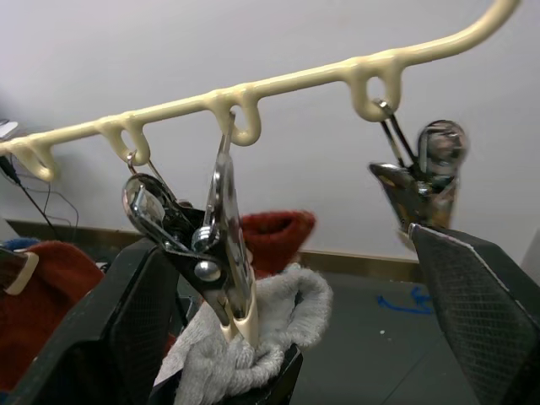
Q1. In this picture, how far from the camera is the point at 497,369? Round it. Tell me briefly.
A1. Roughly 7 centimetres from the viewpoint.

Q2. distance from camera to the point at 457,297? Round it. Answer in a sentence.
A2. I'd estimate 8 centimetres.

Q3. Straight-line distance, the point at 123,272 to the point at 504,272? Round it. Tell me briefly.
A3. Roughly 8 centimetres.

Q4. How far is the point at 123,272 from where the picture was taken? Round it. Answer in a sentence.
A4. It's 7 centimetres away.

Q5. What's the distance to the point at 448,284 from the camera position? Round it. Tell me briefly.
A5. 8 centimetres.

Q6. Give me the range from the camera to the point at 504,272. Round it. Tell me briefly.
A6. Around 7 centimetres.

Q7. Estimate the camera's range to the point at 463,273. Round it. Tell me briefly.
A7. Looks like 8 centimetres.

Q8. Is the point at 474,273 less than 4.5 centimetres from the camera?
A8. nope

